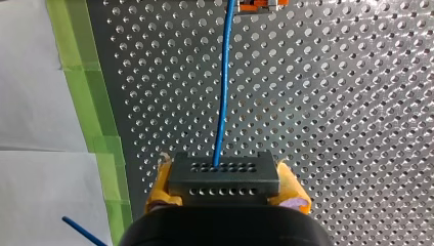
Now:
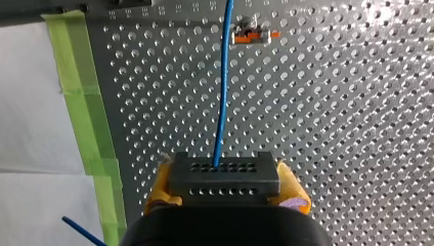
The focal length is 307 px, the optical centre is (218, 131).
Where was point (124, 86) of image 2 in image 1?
[125, 62]
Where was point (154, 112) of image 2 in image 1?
[156, 89]
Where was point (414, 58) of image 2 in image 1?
[424, 34]
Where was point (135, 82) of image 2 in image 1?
[136, 58]
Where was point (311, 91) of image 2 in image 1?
[317, 68]
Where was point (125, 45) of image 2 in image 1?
[125, 20]
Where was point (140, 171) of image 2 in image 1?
[143, 149]
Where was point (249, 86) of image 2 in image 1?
[253, 62]
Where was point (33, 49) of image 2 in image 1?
[31, 23]
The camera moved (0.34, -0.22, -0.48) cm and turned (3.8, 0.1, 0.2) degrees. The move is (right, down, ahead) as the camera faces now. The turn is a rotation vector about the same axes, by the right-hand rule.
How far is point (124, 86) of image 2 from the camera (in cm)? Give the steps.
In image 1: (125, 62)
Lens distortion: small
Without the rotation = (125, 62) rotated by (-3.8, -0.1, -0.2) degrees = (125, 83)
Parallax in y = 83 - 86 = -3 px, too small to triangulate
Depth ≈ 39.7 cm
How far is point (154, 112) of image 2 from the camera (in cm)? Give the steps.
In image 1: (156, 89)
Lens distortion: small
Without the rotation = (156, 89) rotated by (-3.8, -0.1, -0.2) degrees = (156, 110)
Parallax in x = 156 - 154 = 2 px, too small to triangulate
Depth ≈ 40.4 cm
